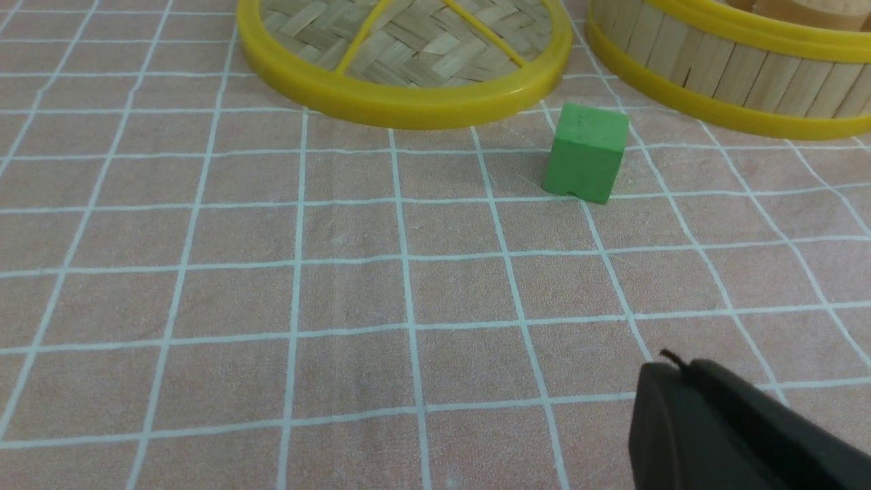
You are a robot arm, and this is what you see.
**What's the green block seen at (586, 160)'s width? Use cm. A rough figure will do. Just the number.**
3

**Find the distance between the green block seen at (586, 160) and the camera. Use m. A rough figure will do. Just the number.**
0.31

